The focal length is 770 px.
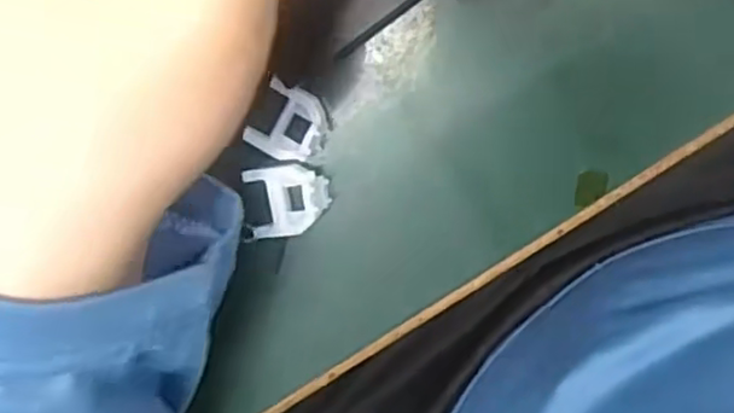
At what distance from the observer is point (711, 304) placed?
33.2 centimetres

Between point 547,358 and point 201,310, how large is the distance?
20.5 centimetres

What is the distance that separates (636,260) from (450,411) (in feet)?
0.421

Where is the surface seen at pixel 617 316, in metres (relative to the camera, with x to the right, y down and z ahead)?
(0.116, 0.052, 0.350)

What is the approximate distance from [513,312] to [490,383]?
4.0 cm

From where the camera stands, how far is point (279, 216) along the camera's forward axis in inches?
9.79

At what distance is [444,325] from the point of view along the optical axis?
1.447 ft

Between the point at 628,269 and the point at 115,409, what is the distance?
25.4cm

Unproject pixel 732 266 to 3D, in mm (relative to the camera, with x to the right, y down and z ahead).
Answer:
(175, 30, 350)

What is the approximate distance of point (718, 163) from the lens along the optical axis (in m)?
0.386

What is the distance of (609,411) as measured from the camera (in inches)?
12.83

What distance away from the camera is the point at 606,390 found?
1.086 ft

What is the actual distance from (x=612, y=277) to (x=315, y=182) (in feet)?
0.646

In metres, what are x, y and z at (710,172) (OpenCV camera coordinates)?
(0.185, -0.017, 0.391)

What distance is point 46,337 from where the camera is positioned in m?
0.178

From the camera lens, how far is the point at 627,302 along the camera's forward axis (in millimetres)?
355

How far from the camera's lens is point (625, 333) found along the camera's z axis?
0.341 metres
